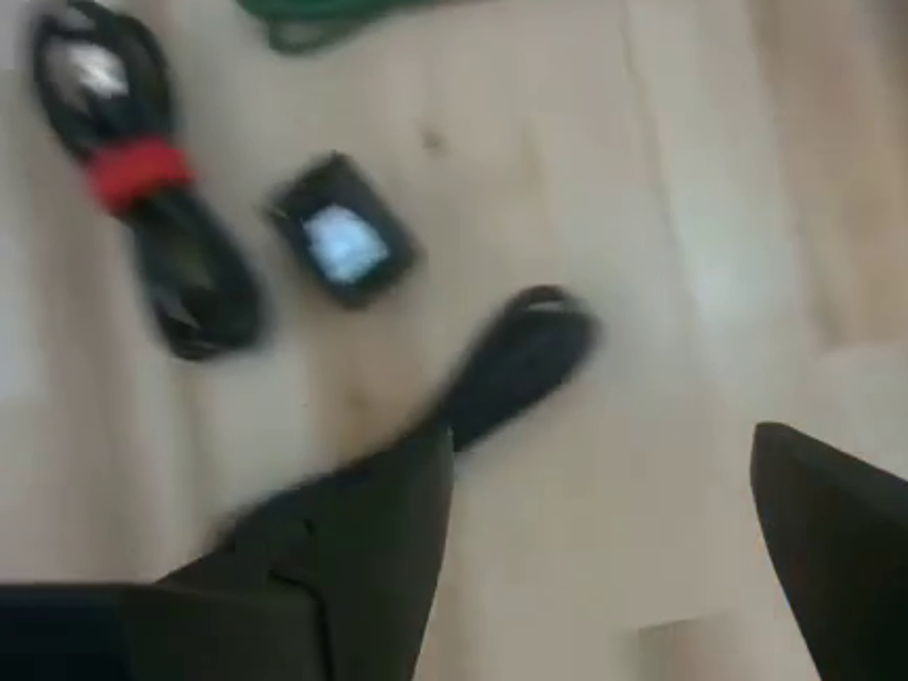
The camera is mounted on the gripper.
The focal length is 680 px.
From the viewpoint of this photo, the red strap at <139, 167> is 20.7 cm away.
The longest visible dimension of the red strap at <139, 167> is 2.8 cm.
